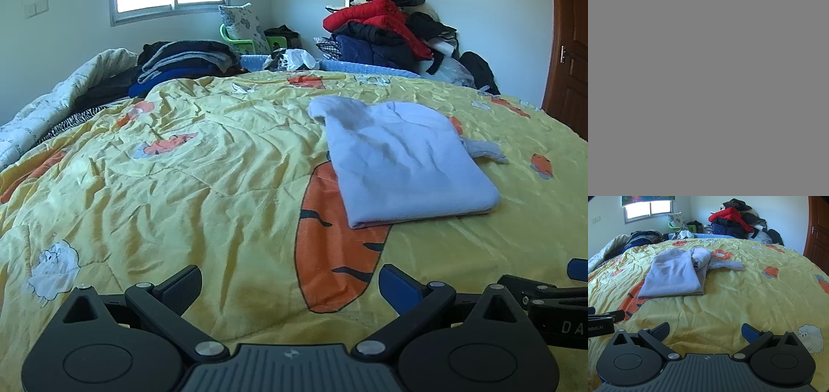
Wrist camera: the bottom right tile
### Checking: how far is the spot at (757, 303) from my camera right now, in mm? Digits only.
195

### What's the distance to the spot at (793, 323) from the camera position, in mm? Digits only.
151

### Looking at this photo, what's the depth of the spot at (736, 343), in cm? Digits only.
14.0

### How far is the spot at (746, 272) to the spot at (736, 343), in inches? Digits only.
8.3

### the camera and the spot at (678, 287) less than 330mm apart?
Yes.

